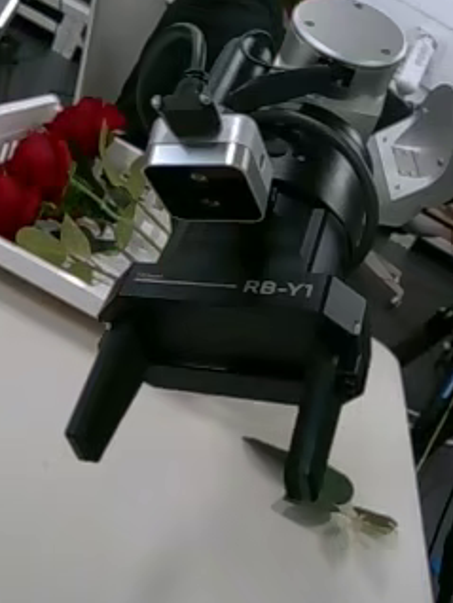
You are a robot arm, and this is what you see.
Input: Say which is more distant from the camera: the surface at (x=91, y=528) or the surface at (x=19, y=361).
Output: The surface at (x=19, y=361).
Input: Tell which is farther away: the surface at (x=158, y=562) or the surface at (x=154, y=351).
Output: The surface at (x=158, y=562).
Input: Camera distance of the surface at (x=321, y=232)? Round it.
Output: About 0.34 meters.
